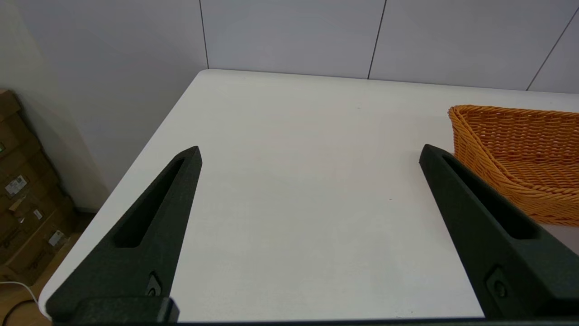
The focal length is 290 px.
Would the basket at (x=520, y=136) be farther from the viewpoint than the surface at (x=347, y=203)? yes
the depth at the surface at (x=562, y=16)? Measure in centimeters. ~53.7 centimeters
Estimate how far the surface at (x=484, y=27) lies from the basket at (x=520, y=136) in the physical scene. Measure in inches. ~9.7 inches
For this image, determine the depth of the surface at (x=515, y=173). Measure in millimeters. ~430 millimeters
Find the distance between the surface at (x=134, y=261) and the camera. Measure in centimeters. ~6.6 centimeters
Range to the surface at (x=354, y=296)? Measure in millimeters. ~257 millimeters
